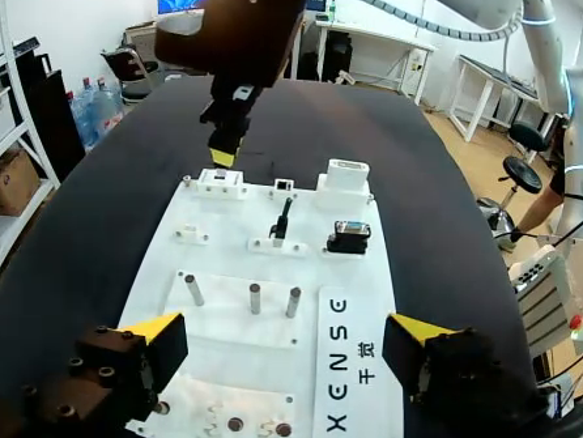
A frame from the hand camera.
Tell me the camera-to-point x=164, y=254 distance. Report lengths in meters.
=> roughly 0.264 meters
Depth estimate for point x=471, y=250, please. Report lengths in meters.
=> roughly 0.308 meters
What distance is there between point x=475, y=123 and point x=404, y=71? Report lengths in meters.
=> roughly 0.923 meters
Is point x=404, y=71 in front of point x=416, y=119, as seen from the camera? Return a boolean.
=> false
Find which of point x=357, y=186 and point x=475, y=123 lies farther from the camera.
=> point x=475, y=123
